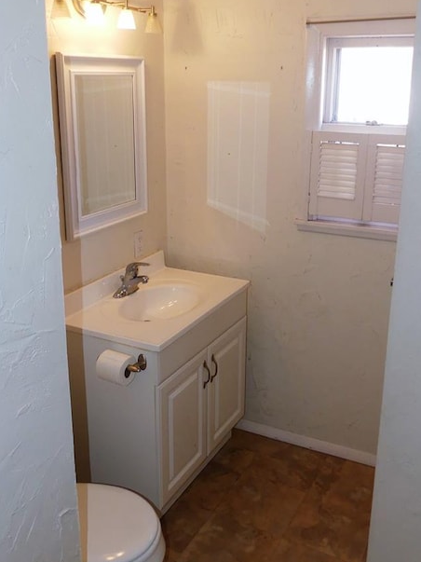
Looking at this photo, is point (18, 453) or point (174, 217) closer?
point (18, 453)

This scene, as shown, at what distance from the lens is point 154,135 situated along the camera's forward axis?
111 inches

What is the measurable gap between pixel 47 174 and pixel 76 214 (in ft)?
4.34

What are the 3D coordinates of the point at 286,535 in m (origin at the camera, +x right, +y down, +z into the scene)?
(0.30, 1.01, 2.46)

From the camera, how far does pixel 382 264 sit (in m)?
2.60

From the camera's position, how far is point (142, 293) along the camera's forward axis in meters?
2.69

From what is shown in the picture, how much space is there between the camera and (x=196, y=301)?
2641 mm

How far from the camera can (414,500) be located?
1.83 metres

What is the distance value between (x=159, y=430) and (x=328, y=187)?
48.8 inches

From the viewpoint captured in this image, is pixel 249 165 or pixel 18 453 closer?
pixel 18 453

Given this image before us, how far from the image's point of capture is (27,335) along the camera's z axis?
1062mm

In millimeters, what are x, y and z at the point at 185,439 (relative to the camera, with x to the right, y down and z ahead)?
(-99, 635, 2463)

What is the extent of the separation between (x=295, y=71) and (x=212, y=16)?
0.46 metres

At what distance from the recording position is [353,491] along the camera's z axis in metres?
2.71

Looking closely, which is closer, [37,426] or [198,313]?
[37,426]

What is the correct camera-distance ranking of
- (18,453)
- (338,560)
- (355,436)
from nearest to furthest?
1. (18,453)
2. (338,560)
3. (355,436)

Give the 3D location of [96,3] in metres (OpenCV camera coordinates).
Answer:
(-0.42, -1.03, 2.19)

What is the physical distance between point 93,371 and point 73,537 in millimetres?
1050

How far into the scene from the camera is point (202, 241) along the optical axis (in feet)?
9.76

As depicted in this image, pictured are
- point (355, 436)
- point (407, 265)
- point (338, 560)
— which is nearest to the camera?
point (407, 265)

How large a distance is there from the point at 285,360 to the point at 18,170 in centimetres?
214

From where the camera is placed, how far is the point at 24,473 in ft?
3.66

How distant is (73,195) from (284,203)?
96cm
